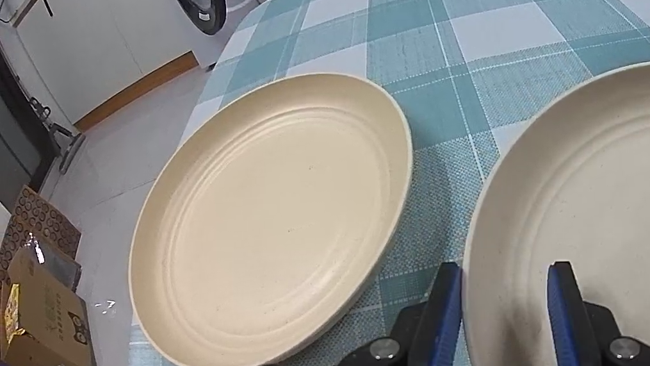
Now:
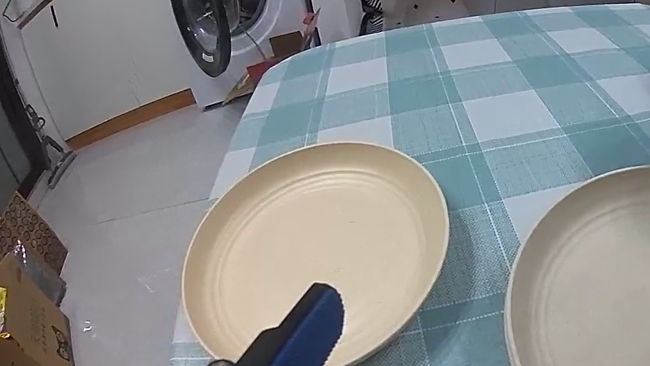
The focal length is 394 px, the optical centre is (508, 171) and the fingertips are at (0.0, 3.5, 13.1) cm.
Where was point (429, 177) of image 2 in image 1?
[394, 105]
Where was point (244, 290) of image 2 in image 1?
[196, 258]
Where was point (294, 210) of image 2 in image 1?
[251, 159]
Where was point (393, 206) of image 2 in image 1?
[357, 143]
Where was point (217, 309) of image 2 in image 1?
[169, 282]
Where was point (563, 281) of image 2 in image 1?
[555, 221]
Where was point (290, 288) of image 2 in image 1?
[246, 252]
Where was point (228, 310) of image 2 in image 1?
[178, 282]
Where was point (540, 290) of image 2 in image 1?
[523, 235]
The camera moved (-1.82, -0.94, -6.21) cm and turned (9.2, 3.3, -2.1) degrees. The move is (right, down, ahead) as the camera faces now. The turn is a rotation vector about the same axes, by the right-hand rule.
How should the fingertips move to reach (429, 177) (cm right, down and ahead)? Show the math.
In image 1: (394, 105)
Lens distortion: small
Corrected for the turn = (394, 105) rotated by (-9.2, -3.3, 2.1) degrees = (372, 164)
Shift in x = 372 - 429 = -57 px
Pixels from centre = 372 - 508 = -136 px
Depth = (focal length * move right - pixels from centre * move ahead) / shift = (394 * (-1.82) - (-136) * (-6.21)) / (-57) = (-717.08 - 844.56) / (-57) = -1561.64 / (-57) = 27.4 cm
Right of the camera = (x - centre x) * depth / focal length = (429 - 508) * 27.4 / 394 = -5.5 cm
Down from the camera = (y - centre y) * depth / focal length = (177 - 171) * 27.4 / 394 = 0.4 cm
Offset = (right, down, depth) - fingertips = (-5.5, 0.4, 27.4) - (0.0, 3.5, 13.1) = (-5.5, -3.1, 14.3) cm
Is that point where the fingertips would close? no
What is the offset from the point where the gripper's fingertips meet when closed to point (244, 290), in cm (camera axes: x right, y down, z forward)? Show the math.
In image 1: (196, 258)
Lens distortion: too large to triangulate
Depth ~ 21.6 cm
Right of the camera ~ -18.1 cm
Down from the camera ~ 8.1 cm
Offset = (right, down, depth) - fingertips = (-18.1, 8.1, 21.6) - (0.0, 3.5, 13.1) = (-18.1, 4.6, 8.5) cm
Is that point where the fingertips would close? no
